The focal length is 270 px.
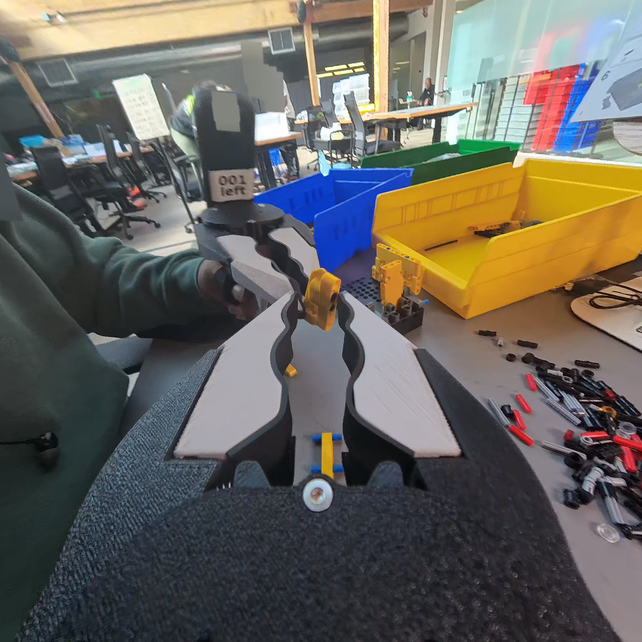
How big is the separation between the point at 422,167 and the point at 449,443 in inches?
23.55

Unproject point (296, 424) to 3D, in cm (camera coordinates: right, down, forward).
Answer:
(-2.2, 9.0, 23.6)

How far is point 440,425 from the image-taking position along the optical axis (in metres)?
0.069

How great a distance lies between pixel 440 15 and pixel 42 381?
23.548 ft

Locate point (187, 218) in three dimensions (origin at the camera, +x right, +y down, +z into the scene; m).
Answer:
(-1.836, -1.405, 3.692)

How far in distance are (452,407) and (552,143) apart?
17.810 feet

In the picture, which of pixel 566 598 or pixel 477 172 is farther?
pixel 477 172

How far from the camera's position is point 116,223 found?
3.547 metres

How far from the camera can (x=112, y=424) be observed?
0.237m

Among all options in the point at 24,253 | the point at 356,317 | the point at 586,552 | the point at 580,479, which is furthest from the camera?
the point at 24,253

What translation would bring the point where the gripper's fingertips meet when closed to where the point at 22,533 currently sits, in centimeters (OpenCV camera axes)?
(-17.2, 13.7, 0.2)

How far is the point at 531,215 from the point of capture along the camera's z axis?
0.462 metres

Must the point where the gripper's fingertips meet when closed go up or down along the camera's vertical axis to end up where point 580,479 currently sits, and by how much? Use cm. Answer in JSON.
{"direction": "down", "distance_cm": 11.6}

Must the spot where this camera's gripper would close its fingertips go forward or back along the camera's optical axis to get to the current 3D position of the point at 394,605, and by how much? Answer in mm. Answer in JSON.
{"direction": "back", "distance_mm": 113}

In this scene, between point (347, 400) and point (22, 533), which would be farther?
point (22, 533)

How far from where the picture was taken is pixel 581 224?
26.6cm

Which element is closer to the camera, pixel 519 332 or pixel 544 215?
pixel 519 332

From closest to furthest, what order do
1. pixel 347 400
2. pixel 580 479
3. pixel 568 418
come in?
pixel 347 400 → pixel 580 479 → pixel 568 418

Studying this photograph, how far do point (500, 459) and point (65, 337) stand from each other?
0.329 m

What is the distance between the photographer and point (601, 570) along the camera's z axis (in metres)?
0.142

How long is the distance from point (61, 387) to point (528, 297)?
479 mm

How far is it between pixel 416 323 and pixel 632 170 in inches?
13.34

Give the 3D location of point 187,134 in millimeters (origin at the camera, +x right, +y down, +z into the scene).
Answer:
(-475, -665, 960)

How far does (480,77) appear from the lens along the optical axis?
4236 millimetres

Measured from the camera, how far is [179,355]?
1.086 feet

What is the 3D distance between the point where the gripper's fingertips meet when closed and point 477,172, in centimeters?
43.5

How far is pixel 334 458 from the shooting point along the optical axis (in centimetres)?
20.8
